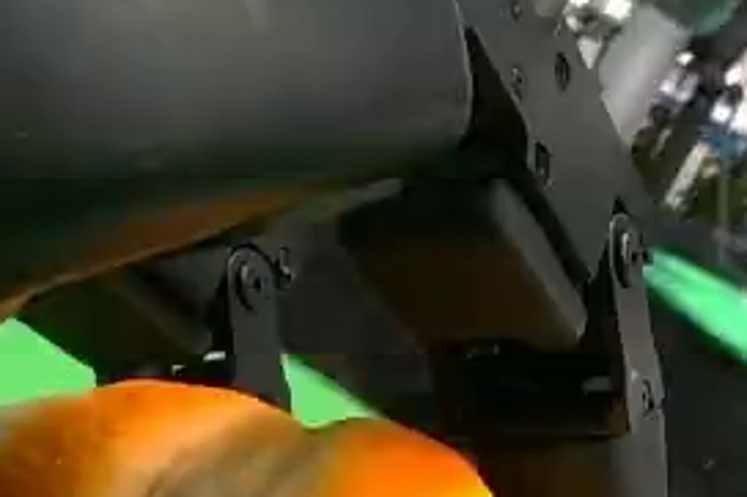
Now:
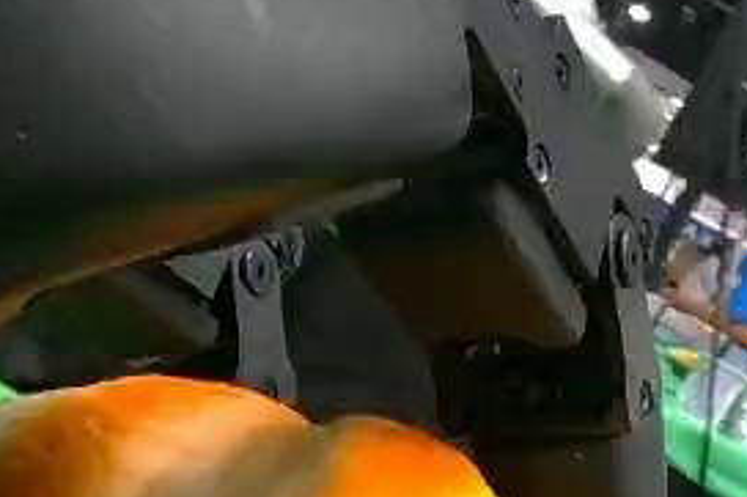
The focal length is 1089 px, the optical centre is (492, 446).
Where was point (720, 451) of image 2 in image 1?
out of view
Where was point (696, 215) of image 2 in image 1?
out of view
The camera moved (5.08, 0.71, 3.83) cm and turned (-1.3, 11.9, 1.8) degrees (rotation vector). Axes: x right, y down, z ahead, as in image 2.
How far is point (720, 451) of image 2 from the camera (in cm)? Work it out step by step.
In image 1: out of view, so can't triangulate
Depth ~ 99.0 cm
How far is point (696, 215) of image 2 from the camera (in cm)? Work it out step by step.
In image 1: out of view, so can't triangulate
Depth ~ 259.2 cm
